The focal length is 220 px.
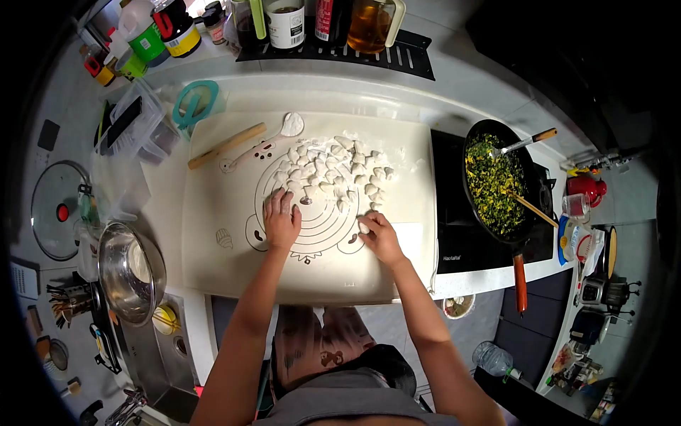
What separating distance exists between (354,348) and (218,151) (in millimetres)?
612

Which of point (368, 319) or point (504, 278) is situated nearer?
point (504, 278)

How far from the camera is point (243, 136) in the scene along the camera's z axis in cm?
50.7

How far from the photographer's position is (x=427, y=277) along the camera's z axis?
0.55m

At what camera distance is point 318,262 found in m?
0.53

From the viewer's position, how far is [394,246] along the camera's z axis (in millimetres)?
477

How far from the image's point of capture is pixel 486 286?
576 mm

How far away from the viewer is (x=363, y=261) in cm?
53.8

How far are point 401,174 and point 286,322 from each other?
1.894 ft

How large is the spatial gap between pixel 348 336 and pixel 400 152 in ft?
1.74

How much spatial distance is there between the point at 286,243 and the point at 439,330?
1.215 ft

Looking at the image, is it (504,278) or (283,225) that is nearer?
(283,225)

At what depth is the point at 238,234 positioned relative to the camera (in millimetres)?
503

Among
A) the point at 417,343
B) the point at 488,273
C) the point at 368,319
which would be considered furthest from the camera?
the point at 368,319

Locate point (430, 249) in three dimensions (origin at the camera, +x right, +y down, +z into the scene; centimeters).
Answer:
(24.4, 9.4, 55.7)

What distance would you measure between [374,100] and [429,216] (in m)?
0.38

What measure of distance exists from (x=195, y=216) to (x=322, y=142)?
0.40 m

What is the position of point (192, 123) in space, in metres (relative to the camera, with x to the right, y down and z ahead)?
(-0.372, -0.231, 0.423)

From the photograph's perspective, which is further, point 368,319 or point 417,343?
point 368,319

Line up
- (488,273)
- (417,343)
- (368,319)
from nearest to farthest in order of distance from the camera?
(417,343) → (488,273) → (368,319)

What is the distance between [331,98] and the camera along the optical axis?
1.878ft

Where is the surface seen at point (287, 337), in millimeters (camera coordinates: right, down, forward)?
(-148, 342, 529)

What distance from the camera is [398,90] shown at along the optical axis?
534mm
